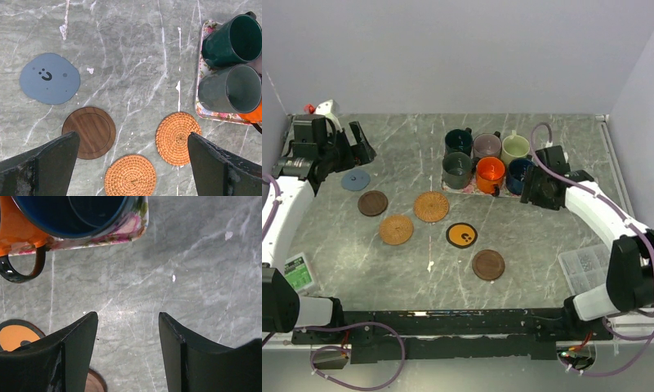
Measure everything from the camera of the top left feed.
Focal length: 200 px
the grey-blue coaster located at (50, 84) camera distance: 12.8in
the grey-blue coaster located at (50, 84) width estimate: 3.3in
